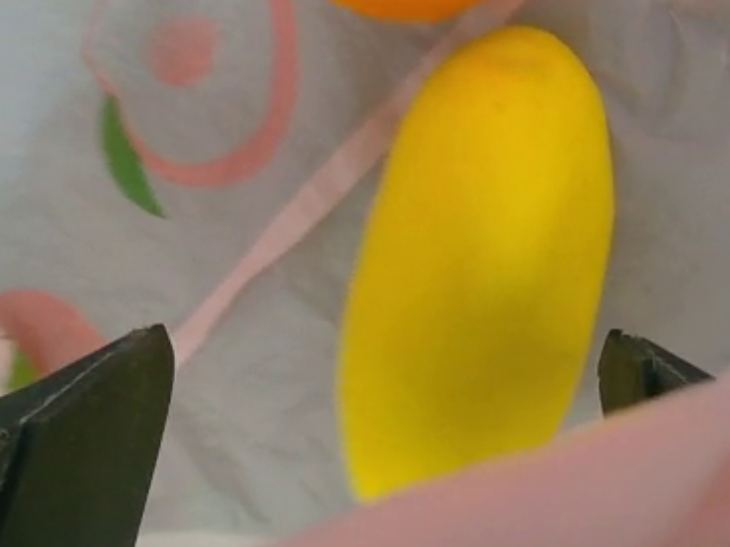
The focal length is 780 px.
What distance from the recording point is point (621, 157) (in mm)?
199

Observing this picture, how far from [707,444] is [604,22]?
126 mm

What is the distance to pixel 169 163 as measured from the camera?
0.221 m

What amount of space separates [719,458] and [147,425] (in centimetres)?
9.2

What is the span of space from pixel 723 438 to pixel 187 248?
0.163 m

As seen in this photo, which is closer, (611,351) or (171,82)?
(611,351)

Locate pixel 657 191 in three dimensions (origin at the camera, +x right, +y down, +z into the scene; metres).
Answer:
(0.077, -0.022, 0.199)

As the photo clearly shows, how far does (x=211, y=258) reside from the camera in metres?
0.225

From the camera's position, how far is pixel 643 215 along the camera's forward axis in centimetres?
20.1

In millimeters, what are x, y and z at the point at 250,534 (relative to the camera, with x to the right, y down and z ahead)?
(-35, 80, 243)

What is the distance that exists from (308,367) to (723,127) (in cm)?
13.0

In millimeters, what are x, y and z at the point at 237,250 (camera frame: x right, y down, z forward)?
(-36, -7, 223)

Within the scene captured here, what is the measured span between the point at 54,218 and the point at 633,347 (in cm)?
16.9

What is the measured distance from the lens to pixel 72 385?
0.365 ft

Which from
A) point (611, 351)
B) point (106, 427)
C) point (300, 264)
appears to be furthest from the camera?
point (300, 264)

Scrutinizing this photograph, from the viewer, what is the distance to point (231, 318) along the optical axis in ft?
0.749

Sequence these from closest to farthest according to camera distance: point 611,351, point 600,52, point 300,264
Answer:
point 611,351 < point 600,52 < point 300,264

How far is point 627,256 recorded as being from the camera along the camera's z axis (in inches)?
8.02

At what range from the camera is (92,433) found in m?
0.113

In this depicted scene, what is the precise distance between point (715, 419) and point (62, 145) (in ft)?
0.626

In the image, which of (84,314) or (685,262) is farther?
(84,314)

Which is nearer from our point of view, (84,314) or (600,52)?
(600,52)

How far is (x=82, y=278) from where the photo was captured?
0.233m
